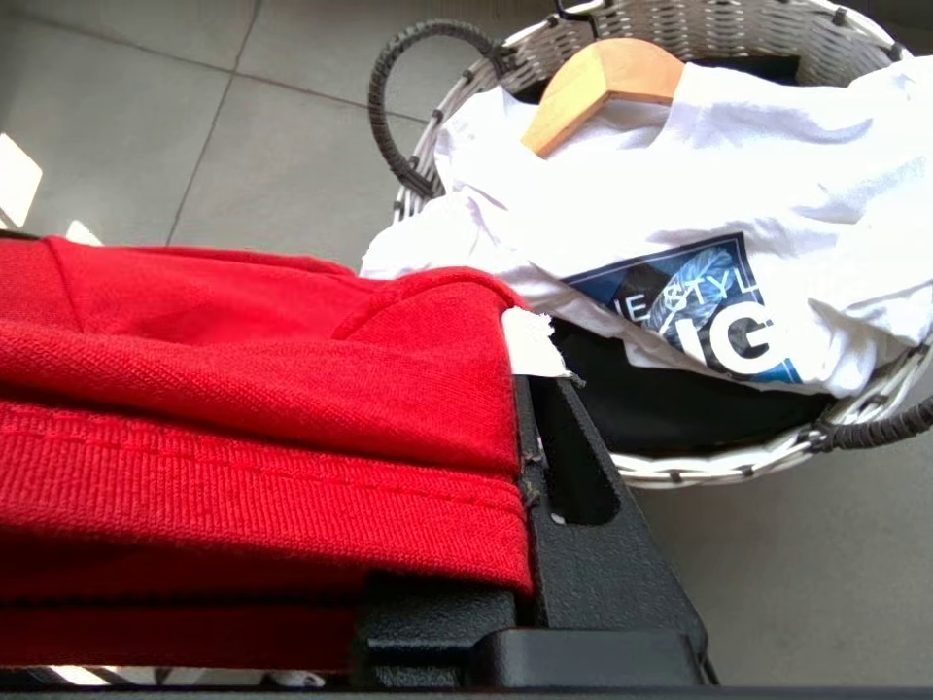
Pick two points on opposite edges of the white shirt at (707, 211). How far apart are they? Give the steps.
Actual size ≈ 20.4 cm
Edge pixels: (702, 69), (713, 374)
Size in pixels = √((713 - 702)² + (374 - 69)²) = 305 px
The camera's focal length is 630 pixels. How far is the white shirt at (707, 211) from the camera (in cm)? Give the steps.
Distance from the camera = focal length × actual size / size in pixels = 630 × 20.4 / 305 = 42.1 cm
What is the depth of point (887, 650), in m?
0.614
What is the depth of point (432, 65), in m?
0.876
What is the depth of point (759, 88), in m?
0.403
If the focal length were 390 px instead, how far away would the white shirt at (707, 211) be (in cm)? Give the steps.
Distance from the camera = focal length × actual size / size in pixels = 390 × 20.4 / 305 = 26.1 cm
